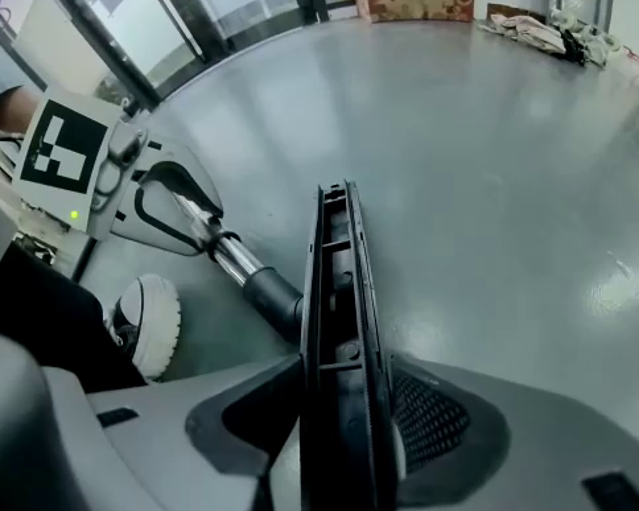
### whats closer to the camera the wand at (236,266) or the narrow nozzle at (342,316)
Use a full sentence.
Checking the wand at (236,266) against the narrow nozzle at (342,316), the one with less depth is the narrow nozzle.

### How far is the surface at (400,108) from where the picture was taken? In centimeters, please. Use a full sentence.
In camera coordinates, the surface at (400,108) has a depth of 26.9 cm.

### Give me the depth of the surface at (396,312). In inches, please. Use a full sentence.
The surface at (396,312) has a depth from the camera of 6.5 in.

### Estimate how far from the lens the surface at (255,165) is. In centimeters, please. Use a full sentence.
Seen from the camera, the surface at (255,165) lies at a depth of 31.8 cm.

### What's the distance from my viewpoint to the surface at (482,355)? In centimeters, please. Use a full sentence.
In this image, the depth of the surface at (482,355) is roughly 12.3 cm.

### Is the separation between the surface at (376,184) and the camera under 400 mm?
yes

